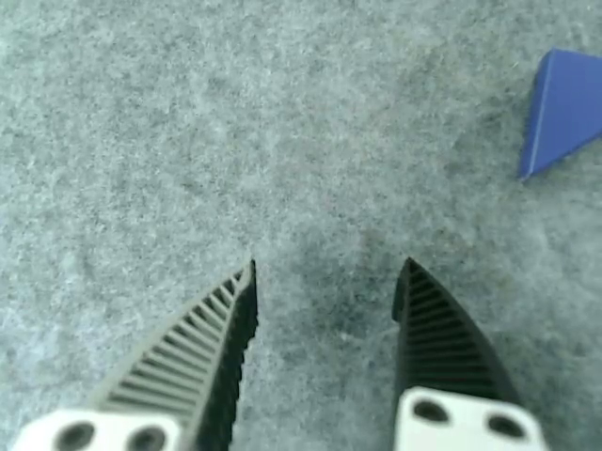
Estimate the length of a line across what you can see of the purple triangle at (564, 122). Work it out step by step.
Actual size ≈ 4.0 cm
Edges: (558, 160), (576, 52)
Size in the image = √((576 − 558)² + (160 − 52)²) = 109 px
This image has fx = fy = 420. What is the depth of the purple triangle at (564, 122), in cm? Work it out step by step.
Depth = focal length × actual size ÷ size in the image = 420 × 4.0 ÷ 109 = 15.4 cm
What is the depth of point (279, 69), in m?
0.170
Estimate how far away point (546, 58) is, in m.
0.152
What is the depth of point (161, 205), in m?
0.166
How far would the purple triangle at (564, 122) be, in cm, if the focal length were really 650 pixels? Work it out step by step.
Depth = focal length × actual size ÷ size in the image = 650 × 4.0 ÷ 109 = 23.9 cm
